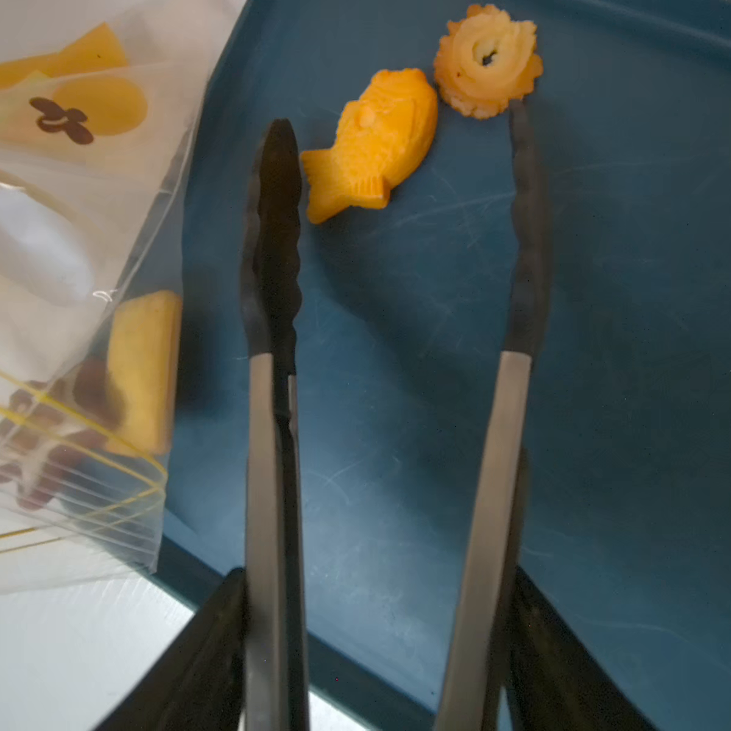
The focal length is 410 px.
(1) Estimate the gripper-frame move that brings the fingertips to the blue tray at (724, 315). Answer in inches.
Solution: In the end effector's frame, the offset from the fingertips to the blue tray at (724, 315) is 4.9 inches to the right, 1.4 inches up and 2.9 inches forward.
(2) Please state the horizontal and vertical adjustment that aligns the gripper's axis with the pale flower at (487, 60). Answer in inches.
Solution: Move 1.8 inches to the right and 4.5 inches up.
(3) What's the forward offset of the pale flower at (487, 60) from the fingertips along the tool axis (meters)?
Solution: Close to 0.127 meters.
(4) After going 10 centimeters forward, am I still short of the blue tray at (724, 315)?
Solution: nope
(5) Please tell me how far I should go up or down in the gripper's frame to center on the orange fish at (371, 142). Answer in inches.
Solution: The up/down offset of the orange fish at (371, 142) from the tool axis, in the gripper's own frame, is 3.4 inches up.
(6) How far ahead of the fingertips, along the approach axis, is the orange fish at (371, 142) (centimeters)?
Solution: Close to 10.6 centimeters.
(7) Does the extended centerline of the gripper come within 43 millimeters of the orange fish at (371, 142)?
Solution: nope
